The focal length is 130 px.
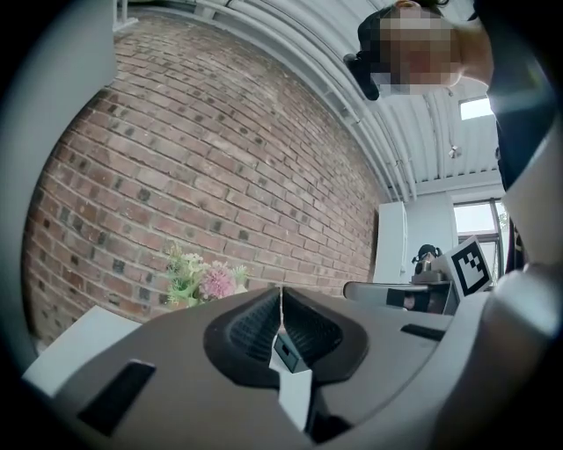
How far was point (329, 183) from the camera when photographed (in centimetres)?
87.9

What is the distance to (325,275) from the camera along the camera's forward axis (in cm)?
78.2

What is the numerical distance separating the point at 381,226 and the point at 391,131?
1089mm

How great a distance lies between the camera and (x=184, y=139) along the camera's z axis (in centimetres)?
38.2

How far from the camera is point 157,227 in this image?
334 mm

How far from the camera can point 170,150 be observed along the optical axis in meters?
0.35

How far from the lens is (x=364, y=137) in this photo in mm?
1318

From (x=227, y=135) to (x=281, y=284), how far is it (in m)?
0.70

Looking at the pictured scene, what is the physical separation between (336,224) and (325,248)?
0.21m

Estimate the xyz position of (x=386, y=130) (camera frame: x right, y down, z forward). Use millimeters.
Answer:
(1230, -1085, 1122)

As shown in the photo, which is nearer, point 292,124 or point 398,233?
point 292,124

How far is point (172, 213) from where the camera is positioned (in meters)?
0.36

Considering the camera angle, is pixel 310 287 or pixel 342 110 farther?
pixel 342 110

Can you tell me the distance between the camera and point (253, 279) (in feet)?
1.68

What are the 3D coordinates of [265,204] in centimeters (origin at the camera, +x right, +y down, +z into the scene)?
(-6.9, -8.2, 56.9)

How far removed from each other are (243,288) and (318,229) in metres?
0.58

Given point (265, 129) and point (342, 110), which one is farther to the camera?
point (342, 110)

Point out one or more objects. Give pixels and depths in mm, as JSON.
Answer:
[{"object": "brick wall", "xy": [193, 158], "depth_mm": 406}]
